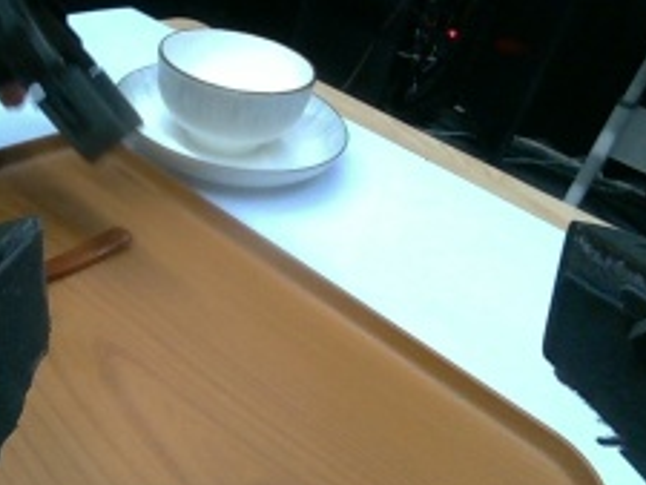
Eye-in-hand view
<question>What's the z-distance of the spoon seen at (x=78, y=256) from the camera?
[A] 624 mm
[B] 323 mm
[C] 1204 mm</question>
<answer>[B]</answer>
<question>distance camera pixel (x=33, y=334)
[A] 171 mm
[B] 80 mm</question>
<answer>[B]</answer>
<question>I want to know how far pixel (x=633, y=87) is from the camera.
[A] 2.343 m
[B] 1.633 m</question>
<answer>[B]</answer>
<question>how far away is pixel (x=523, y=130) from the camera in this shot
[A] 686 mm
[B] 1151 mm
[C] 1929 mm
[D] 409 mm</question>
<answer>[C]</answer>
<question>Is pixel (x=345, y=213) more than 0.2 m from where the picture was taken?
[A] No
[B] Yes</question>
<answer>[B]</answer>
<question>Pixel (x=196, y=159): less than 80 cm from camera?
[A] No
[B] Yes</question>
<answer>[B]</answer>
